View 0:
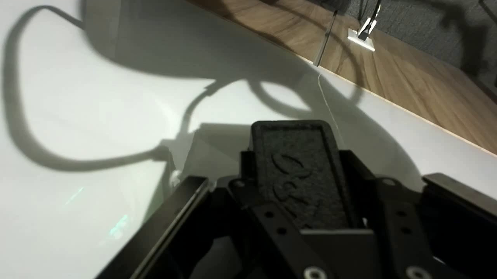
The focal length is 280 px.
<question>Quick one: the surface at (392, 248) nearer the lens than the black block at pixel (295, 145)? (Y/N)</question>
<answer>Y</answer>
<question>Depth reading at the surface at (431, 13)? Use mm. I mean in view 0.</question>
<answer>1148</answer>
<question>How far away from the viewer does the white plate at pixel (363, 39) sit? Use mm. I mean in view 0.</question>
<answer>833</answer>
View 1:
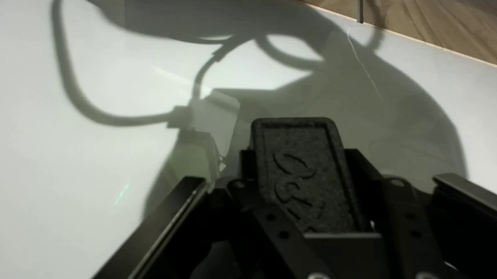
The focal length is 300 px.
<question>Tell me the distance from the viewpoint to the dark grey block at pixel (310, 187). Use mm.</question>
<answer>142</answer>
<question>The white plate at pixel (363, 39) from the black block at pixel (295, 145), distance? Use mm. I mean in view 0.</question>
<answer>798</answer>
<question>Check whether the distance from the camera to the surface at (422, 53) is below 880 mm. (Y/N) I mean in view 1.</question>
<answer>Y</answer>
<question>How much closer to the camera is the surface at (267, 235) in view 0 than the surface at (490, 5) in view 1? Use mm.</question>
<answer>750</answer>
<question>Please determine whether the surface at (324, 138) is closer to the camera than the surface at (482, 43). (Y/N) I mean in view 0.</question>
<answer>Y</answer>
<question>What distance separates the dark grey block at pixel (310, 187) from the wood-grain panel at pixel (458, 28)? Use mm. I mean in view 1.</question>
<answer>613</answer>
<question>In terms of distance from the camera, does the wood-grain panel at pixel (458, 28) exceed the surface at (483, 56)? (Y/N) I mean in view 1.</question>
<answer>Y</answer>
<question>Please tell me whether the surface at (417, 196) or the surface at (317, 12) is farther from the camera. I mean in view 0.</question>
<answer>surface at (317, 12)</answer>
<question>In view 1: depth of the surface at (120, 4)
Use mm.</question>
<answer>338</answer>
